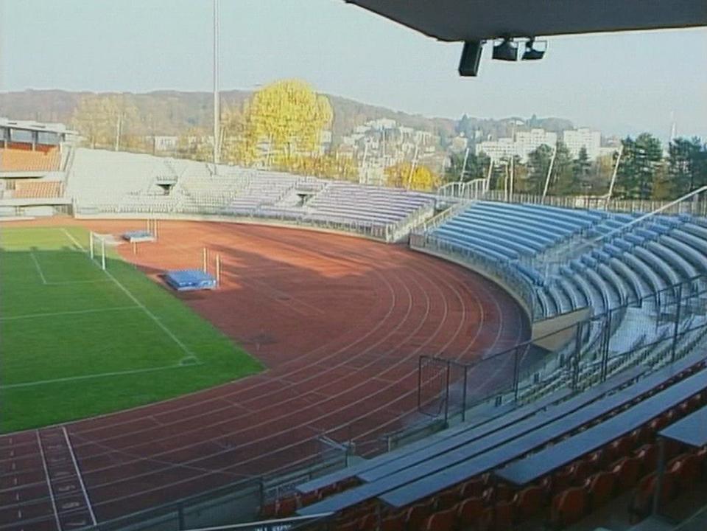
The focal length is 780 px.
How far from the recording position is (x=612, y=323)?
39.1 feet

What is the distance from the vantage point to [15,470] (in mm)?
9625

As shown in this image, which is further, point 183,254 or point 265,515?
point 183,254

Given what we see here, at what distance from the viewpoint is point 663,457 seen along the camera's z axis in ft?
13.4

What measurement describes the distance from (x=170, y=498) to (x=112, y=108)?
244 ft

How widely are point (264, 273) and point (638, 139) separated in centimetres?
2500

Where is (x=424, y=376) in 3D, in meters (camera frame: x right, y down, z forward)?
(1.24, 1.93, 13.59)

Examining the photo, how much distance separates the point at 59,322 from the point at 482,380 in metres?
9.83

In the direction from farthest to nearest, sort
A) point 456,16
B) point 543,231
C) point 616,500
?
point 543,231 → point 456,16 → point 616,500

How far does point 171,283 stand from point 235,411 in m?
10.9

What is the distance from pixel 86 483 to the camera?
9.36m

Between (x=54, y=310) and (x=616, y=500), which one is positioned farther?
(x=54, y=310)

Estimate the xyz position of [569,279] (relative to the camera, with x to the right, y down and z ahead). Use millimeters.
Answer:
(5201, 346, 18797)

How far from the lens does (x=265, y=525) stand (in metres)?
5.02

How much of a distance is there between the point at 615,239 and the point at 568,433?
50.5ft

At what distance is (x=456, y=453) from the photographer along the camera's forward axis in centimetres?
616

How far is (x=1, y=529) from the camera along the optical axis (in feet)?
26.5

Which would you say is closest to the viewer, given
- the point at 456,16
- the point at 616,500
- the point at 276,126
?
the point at 616,500

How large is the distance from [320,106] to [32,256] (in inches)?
1541

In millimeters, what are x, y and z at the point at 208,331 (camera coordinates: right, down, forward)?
(-3145, 1425, 16891)

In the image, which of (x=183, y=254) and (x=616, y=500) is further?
(x=183, y=254)

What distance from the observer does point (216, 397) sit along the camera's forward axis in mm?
12602

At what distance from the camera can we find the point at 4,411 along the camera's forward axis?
1166 centimetres
